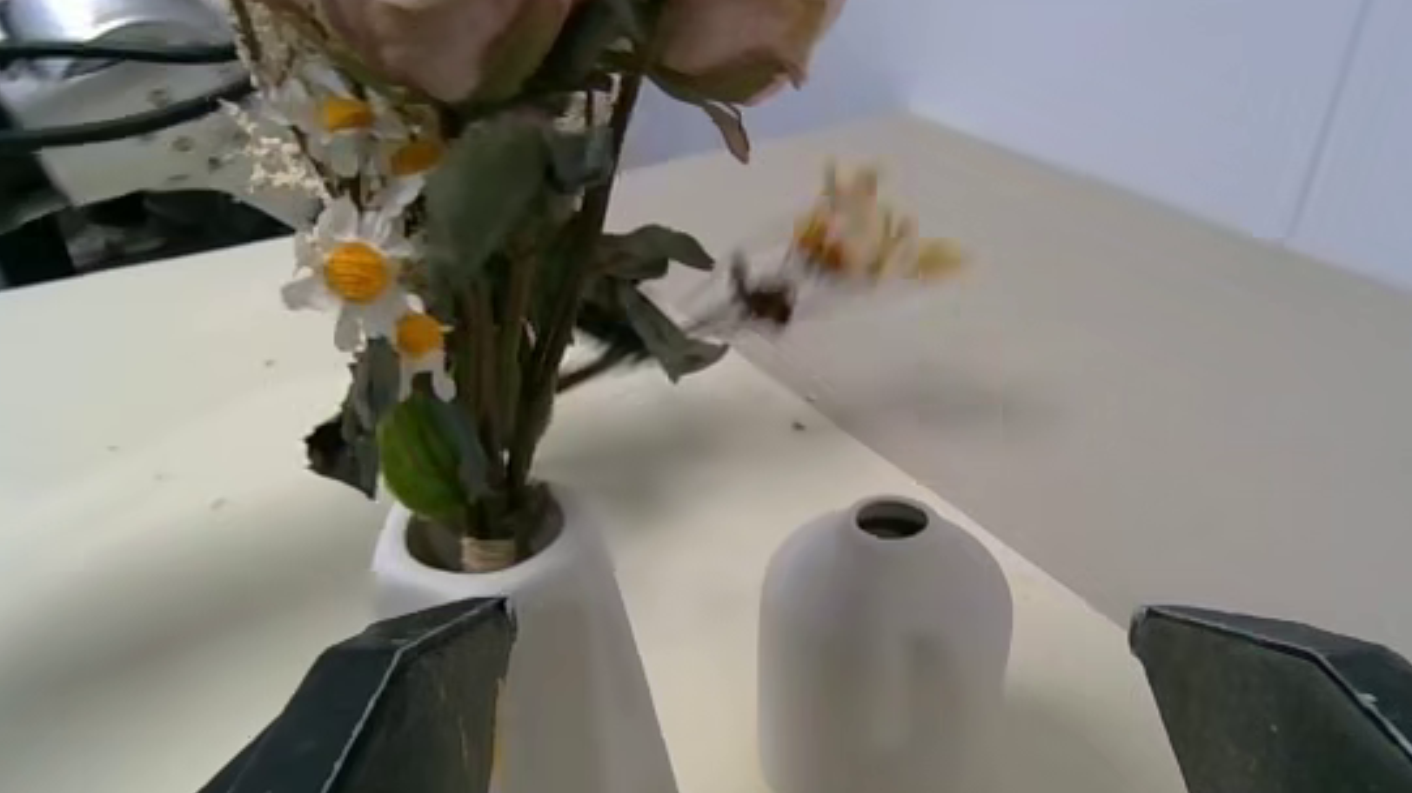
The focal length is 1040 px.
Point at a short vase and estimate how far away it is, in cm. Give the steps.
Position in the image: (886, 666)
Endpoints: (758, 671), (1006, 671)
Span in pixels = 1006 - 758 = 248 px
Actual span ≈ 6.7 cm
Depth = focal length · actual span / span in pixels = 1040 · 6.7 / 248 = 28.1 cm
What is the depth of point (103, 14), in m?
0.312
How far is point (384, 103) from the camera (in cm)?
15.2
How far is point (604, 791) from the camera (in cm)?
21.5
